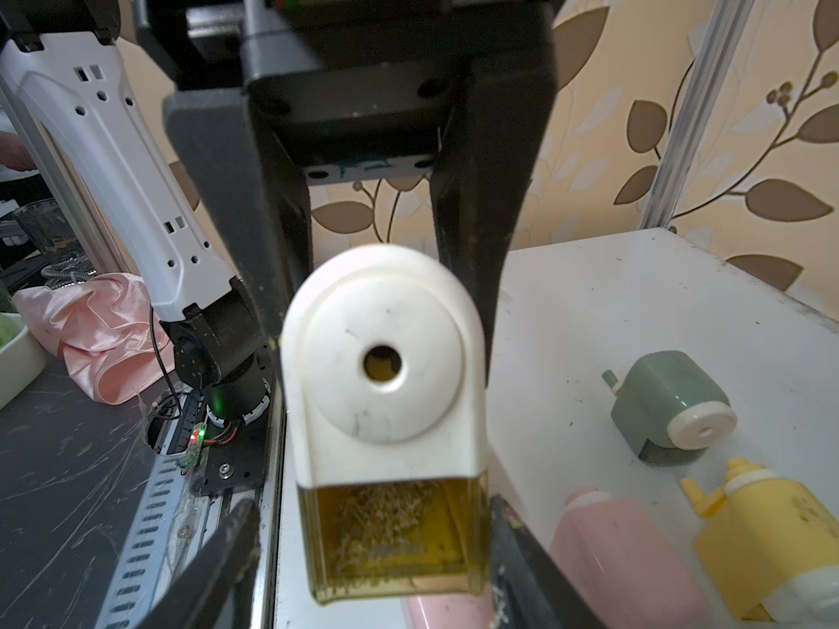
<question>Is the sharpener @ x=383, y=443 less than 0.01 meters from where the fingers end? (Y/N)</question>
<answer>N</answer>
